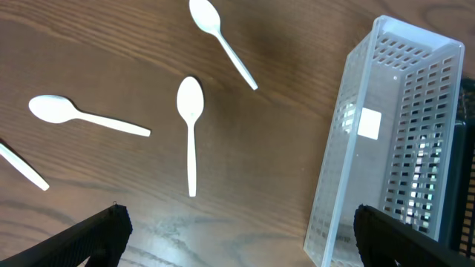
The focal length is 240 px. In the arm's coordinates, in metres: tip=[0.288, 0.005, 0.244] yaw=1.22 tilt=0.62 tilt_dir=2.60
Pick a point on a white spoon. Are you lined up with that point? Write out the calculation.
White spoon: pixel (190, 99)
Going straight down, the gripper lands at: (214, 184)
Error right in the picture ≈ -0.039 m
Error up in the picture ≈ 0.120 m
Picture right, in the arm's axes = (cos(yaw), sin(yaw)) = (cos(1.22), sin(1.22)) = (0.344, 0.939)
Picture up, in the arm's axes = (-sin(yaw), cos(yaw)) = (-0.939, 0.344)
Move = error right · picture right + error up · picture up = -0.039 · (0.344, 0.939) + 0.120 · (-0.939, 0.344) = (-0.126, 0.005) m
Target = tip + move = (0.288, 0.005) + (-0.126, 0.005) = (0.162, 0.010) m
Distance to move = √((-0.126)² + 0.005²) = 0.126 m
Lined up (within 0.02 m)? 0.126 ≥ 0.02, so no
